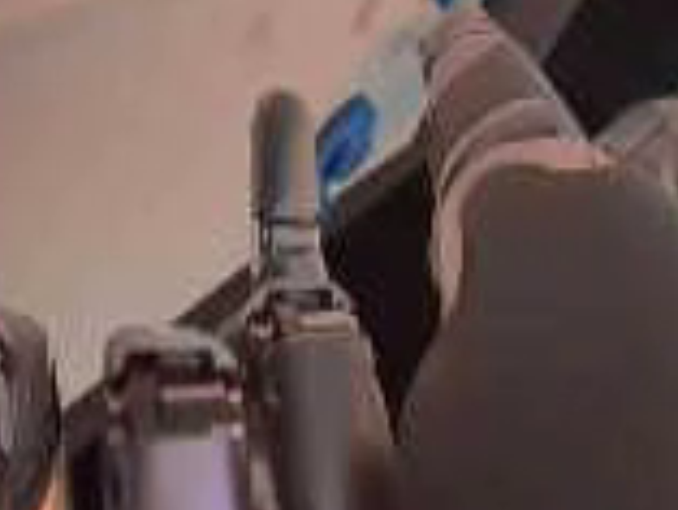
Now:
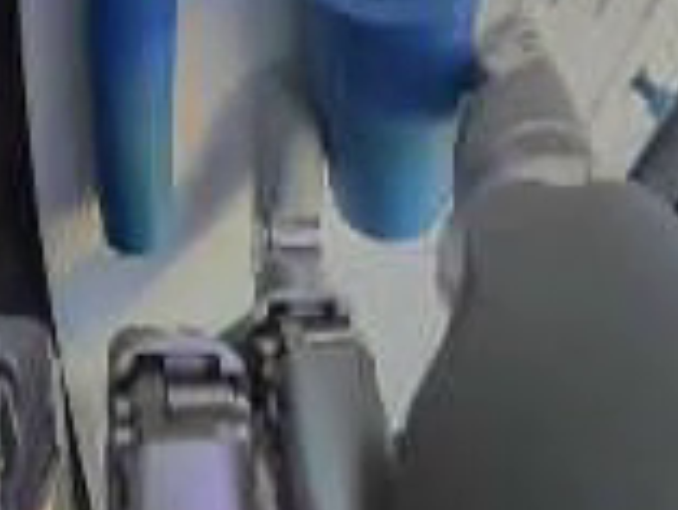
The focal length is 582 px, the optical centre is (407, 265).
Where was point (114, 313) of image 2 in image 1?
out of view
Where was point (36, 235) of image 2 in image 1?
out of view
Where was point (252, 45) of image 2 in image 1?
out of view
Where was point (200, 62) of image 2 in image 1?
out of view
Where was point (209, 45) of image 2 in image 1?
out of view
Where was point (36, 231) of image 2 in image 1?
out of view
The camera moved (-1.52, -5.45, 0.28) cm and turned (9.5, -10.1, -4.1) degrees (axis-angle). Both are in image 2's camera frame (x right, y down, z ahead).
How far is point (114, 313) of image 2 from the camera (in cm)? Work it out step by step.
In image 1: out of view, so can't triangulate
Depth by eye ≈ 13.3 cm
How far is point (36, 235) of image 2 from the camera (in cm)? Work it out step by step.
In image 1: out of view, so can't triangulate
Depth by eye ≈ 10.5 cm
